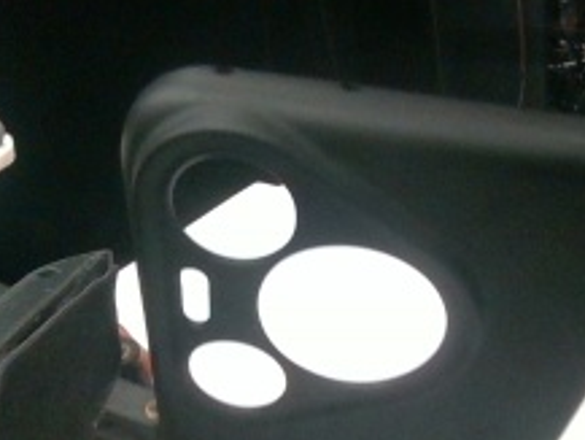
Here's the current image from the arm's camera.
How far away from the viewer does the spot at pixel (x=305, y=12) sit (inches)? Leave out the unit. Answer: 59.1
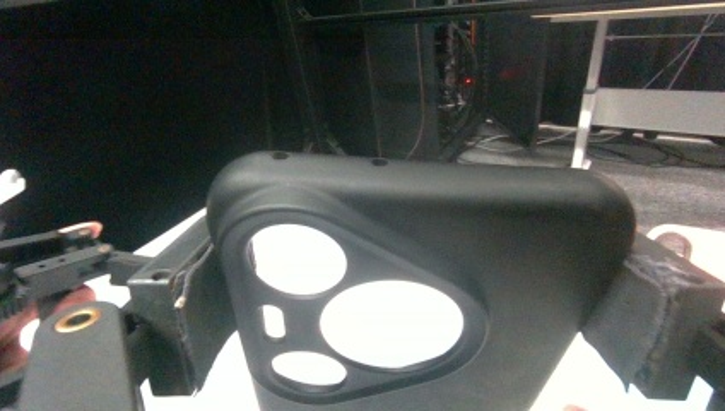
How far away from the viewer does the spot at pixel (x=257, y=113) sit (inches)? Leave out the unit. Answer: 56.3
